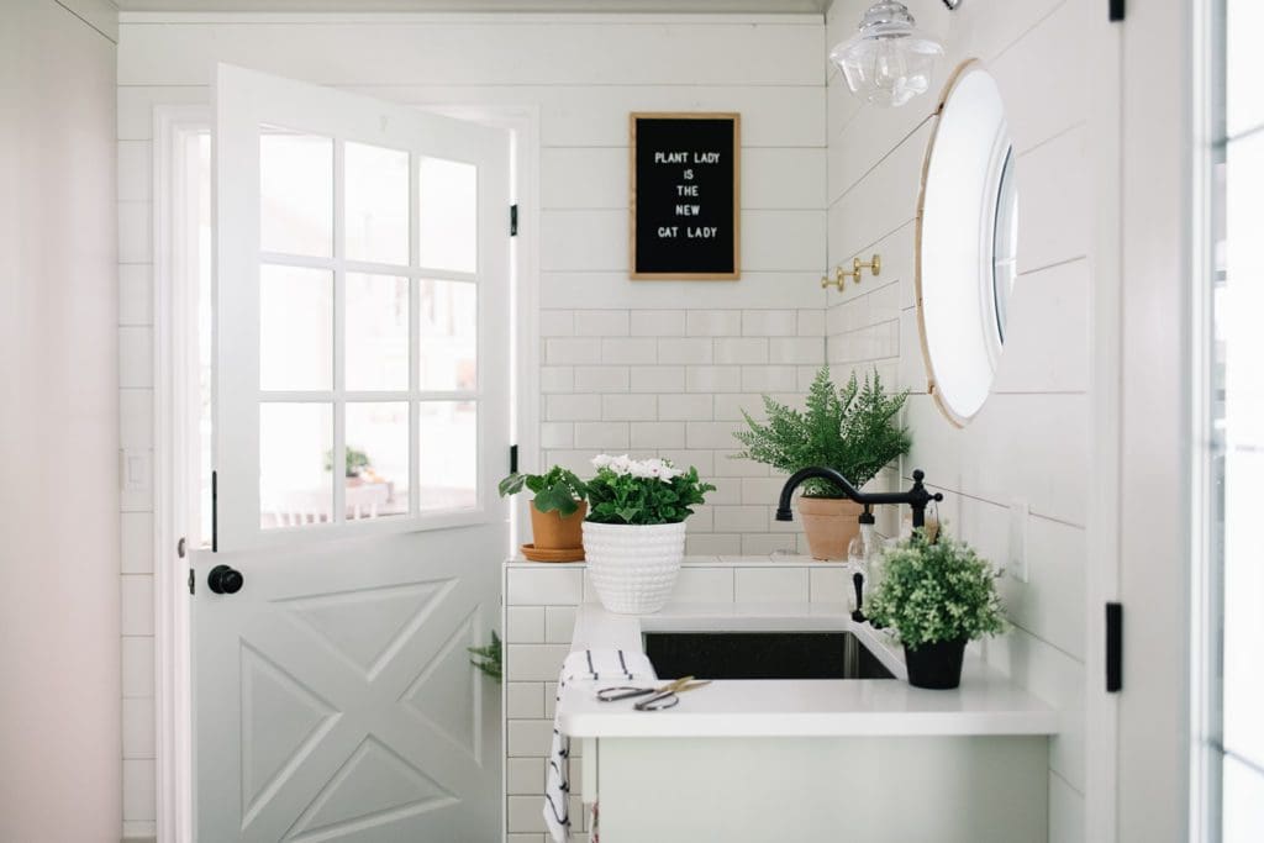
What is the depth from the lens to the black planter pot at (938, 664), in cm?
150.9
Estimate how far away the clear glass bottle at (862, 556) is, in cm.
185.4
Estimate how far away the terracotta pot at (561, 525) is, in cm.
222.5
